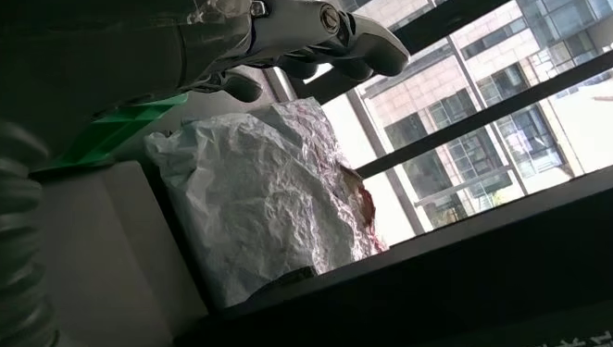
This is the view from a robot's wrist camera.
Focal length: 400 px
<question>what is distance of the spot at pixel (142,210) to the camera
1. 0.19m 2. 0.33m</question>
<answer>2</answer>
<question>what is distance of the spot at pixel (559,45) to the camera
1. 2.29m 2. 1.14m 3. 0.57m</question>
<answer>1</answer>
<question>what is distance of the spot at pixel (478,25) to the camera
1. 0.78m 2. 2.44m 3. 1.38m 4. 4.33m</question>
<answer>2</answer>
